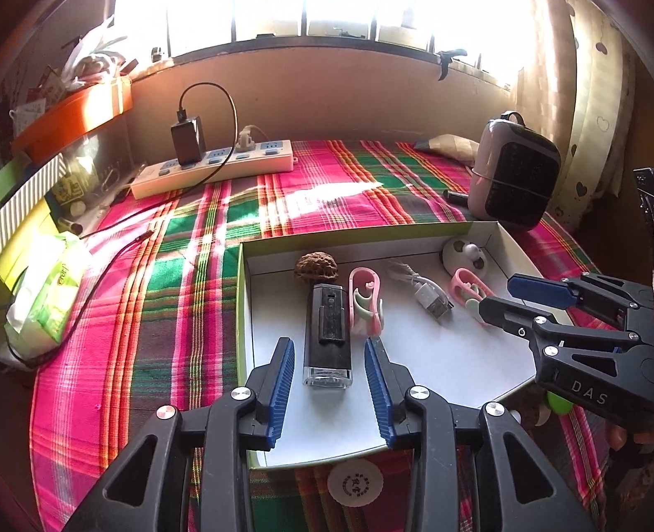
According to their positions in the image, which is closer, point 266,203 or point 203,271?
point 203,271

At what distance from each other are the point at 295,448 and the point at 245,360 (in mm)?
57

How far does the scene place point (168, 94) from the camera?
1.174ft

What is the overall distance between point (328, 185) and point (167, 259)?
0.673 feet

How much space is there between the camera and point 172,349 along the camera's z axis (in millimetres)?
152

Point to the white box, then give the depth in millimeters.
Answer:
(473, 363), 150 millimeters

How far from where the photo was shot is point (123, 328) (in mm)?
158

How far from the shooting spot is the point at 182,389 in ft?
0.43

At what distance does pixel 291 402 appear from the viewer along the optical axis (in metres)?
0.13

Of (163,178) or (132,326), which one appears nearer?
(132,326)

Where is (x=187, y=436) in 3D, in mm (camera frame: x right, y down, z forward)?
(-44, 53, 58)

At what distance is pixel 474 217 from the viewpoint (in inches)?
10.98

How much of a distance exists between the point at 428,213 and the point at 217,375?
26.6 centimetres

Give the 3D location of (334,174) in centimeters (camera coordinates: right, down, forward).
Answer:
(1.1, -12.6, 33.9)

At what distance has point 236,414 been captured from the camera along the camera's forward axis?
0.07 meters

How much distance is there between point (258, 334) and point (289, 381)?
7.0cm

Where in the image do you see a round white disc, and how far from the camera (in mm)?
[354,483], 88 mm

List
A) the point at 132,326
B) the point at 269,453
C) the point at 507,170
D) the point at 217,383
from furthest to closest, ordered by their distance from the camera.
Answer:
1. the point at 507,170
2. the point at 132,326
3. the point at 217,383
4. the point at 269,453

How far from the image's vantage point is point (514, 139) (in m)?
0.19
